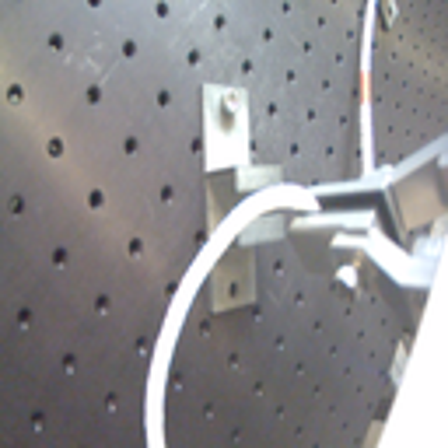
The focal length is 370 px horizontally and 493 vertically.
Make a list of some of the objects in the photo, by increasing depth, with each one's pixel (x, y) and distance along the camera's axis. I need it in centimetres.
- metal bracket: [232, 176]; 16.2 cm
- metal screw: [232, 99]; 18.3 cm

